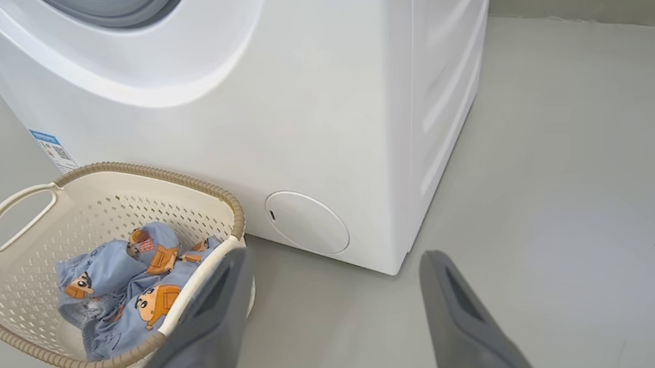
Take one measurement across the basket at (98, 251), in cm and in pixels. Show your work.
True size ~ 24.3 cm
Opposite edges: (18, 349), (165, 170)
Apparent size = sqrt((165 - 18)**2 + (349 - 170)**2) = 232 px
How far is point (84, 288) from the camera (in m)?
0.476
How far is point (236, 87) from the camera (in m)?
0.386
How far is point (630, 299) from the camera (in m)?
0.467
